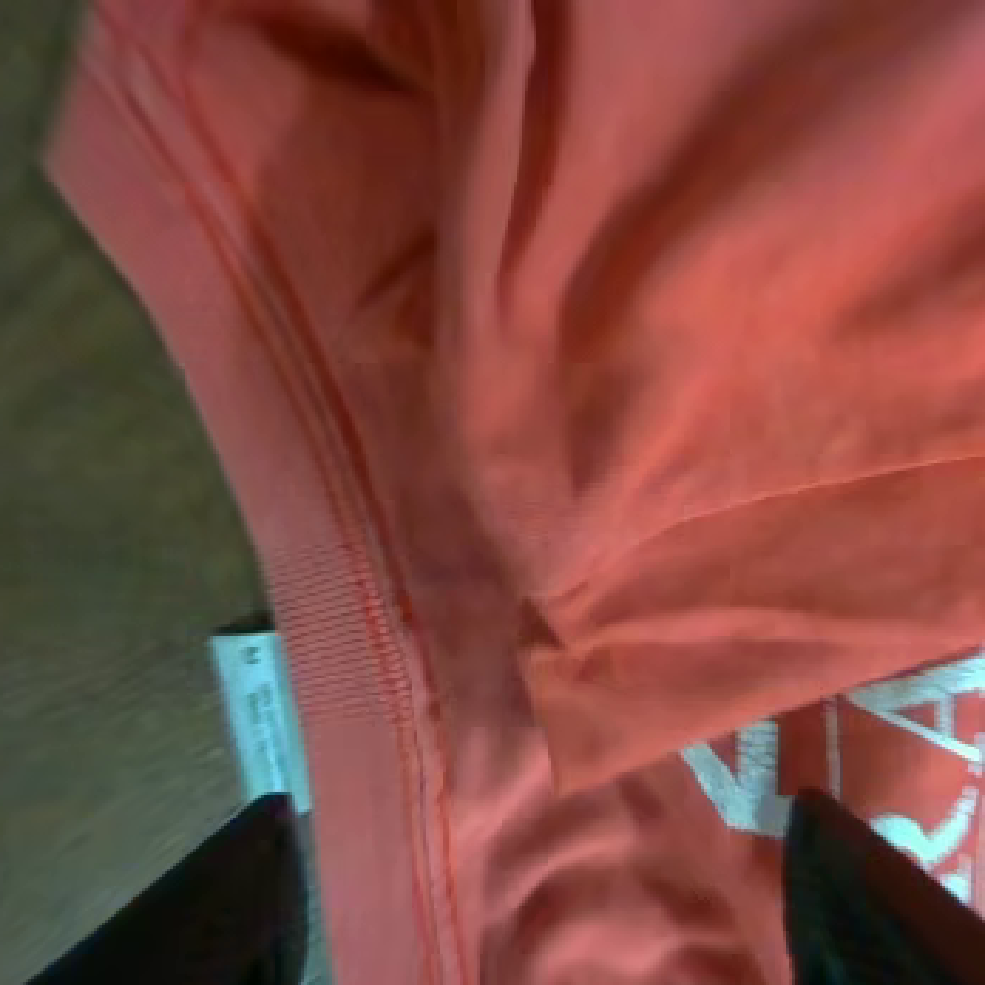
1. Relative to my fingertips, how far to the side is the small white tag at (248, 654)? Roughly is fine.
left by 0.05 meters
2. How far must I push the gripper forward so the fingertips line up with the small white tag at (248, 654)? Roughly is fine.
0.06 meters
